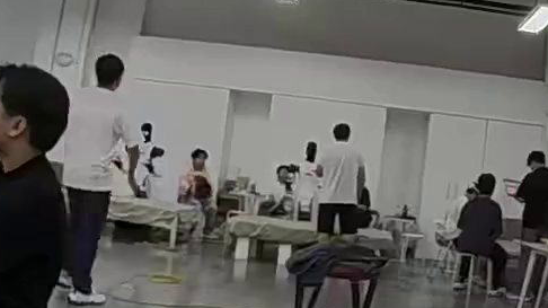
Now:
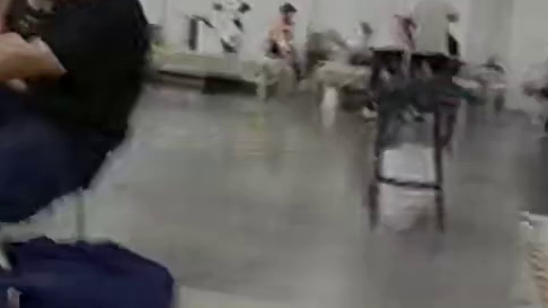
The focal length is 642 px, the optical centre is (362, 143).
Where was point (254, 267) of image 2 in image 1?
out of view
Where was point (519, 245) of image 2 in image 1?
out of view
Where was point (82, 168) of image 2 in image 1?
out of view
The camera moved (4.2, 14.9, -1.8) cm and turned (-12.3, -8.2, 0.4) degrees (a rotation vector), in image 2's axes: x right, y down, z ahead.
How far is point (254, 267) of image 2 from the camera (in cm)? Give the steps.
Same point in image 1: out of view, so can't triangulate
Depth ≈ 243.1 cm
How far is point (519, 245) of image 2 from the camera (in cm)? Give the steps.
Same point in image 1: out of view, so can't triangulate
Depth ≈ 303.3 cm
